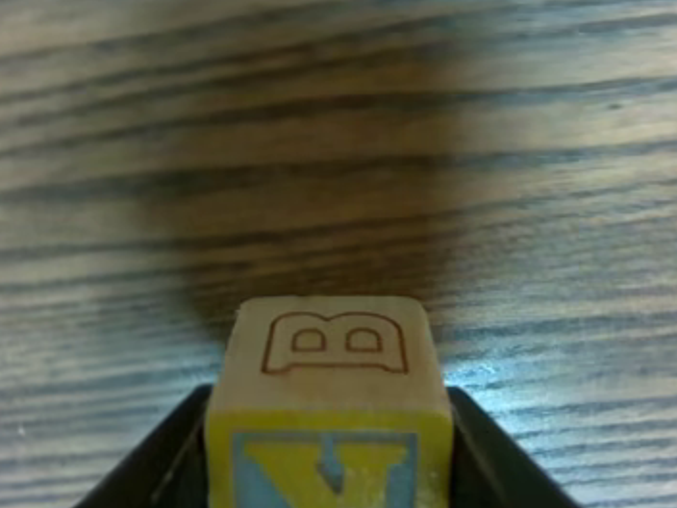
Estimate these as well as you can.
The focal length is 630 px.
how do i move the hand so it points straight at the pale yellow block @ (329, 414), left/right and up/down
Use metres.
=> Right by 0.001m, then up by 0.016m.
